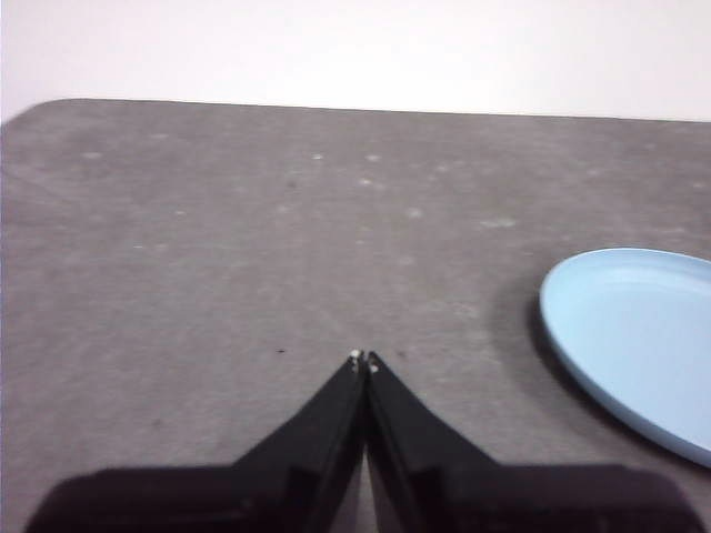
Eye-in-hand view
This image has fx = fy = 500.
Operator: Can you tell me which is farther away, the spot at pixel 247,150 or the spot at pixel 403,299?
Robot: the spot at pixel 247,150
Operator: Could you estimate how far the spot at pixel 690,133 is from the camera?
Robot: Roughly 30.0 inches from the viewpoint.
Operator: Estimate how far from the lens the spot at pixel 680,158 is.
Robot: The depth is 26.3 inches.
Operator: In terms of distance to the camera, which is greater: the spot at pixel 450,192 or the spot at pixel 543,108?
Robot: The spot at pixel 543,108 is the more distant one.
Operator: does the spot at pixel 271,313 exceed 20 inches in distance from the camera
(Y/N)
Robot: N
